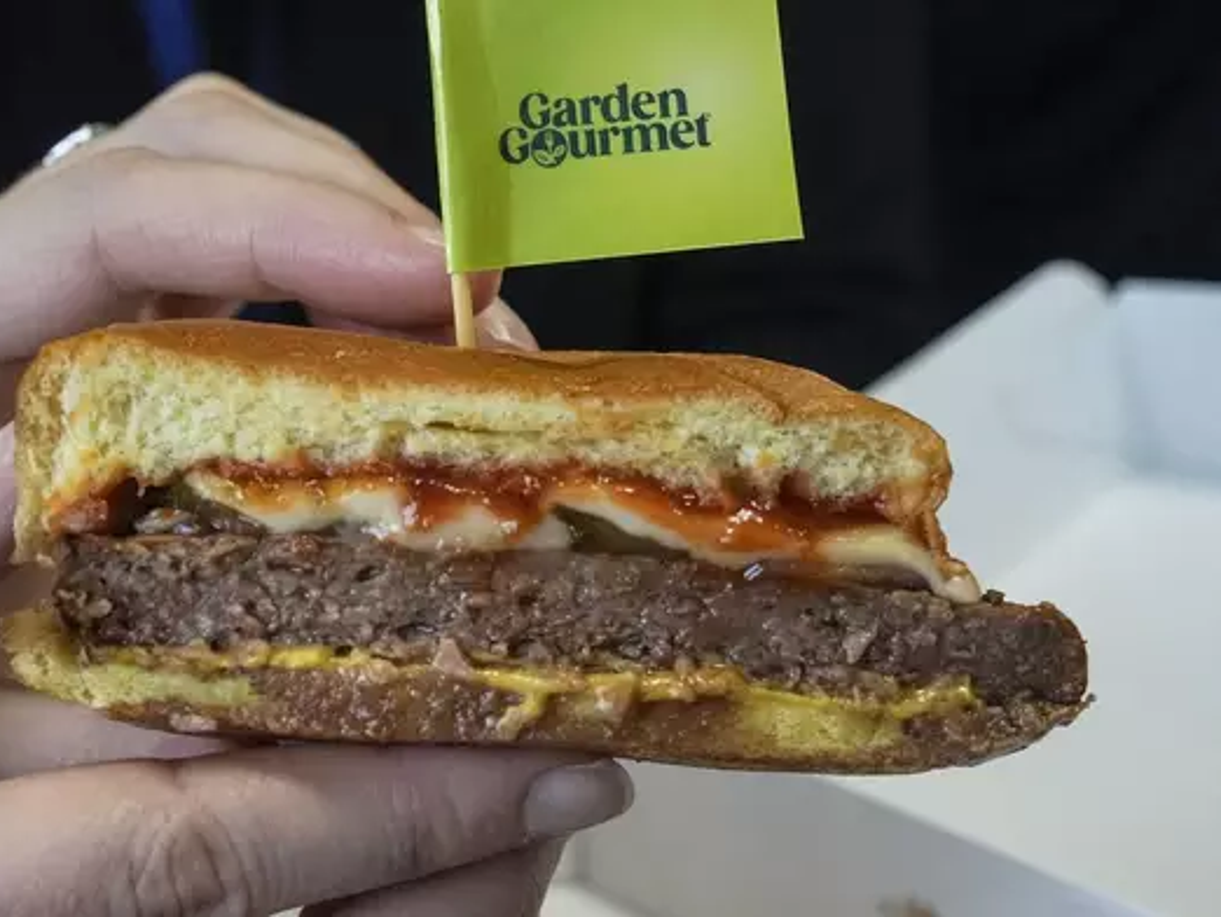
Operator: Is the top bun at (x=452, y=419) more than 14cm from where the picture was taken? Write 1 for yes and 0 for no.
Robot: 1
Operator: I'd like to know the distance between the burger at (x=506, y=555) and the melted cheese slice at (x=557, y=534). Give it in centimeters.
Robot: ~0.6cm
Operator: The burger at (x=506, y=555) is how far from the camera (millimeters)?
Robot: ~209mm
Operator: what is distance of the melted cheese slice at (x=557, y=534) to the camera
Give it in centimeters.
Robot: ~21.1cm
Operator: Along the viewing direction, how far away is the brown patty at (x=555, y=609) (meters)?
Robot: ~0.208m
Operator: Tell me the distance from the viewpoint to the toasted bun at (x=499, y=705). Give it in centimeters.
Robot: ~20.6cm
